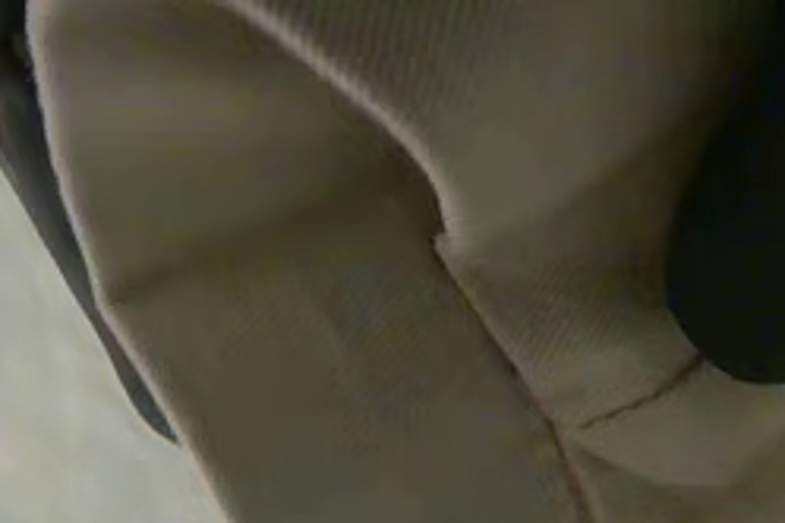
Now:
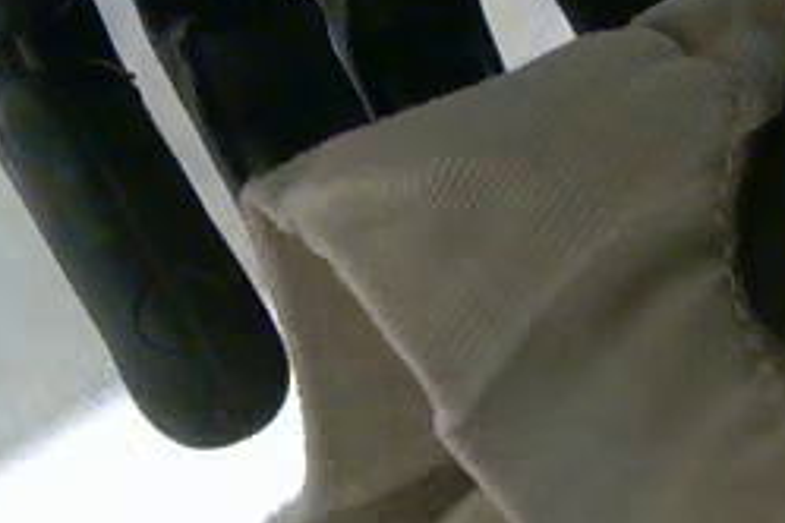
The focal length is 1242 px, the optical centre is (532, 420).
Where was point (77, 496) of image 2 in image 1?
out of view
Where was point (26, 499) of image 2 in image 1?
out of view
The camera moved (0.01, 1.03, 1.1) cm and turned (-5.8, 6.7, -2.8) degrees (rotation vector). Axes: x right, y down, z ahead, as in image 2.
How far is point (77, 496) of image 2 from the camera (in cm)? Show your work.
Match in image 1: out of view, so can't triangulate
Depth by eye ≈ 64.1 cm
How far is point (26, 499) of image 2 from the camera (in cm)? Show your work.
Match in image 1: out of view, so can't triangulate
Depth by eye ≈ 66.2 cm
